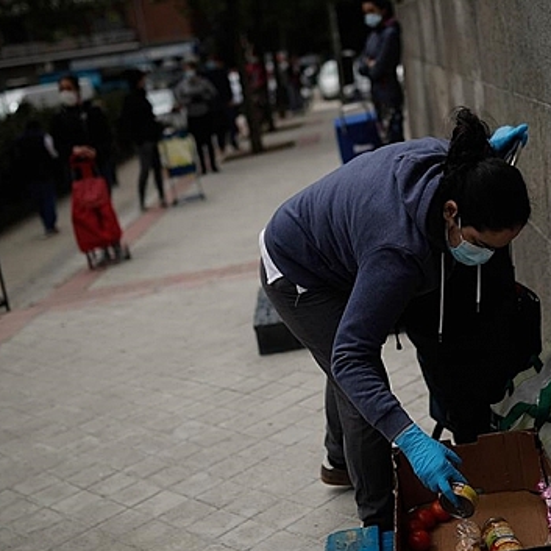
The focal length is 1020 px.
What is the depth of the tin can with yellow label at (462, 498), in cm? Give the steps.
Endpoints: (438, 499), (477, 499)
Actual span ~ 10.9 cm
Span in pixels = 477 - 438 = 39 px
Depth = focal length * actual span / span in pixels = 1020 * 10.9 / 39 = 285.1 cm
